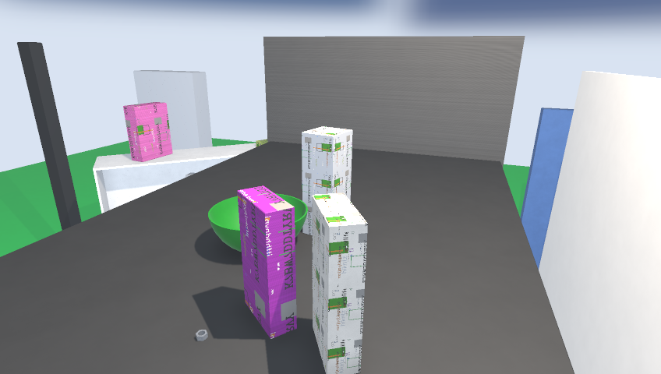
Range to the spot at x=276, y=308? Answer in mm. 472 millimetres
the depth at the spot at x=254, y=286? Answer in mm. 501 millimetres
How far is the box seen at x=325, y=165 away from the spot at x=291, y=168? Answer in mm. 526 millimetres
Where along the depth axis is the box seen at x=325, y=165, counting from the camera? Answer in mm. 697 millimetres
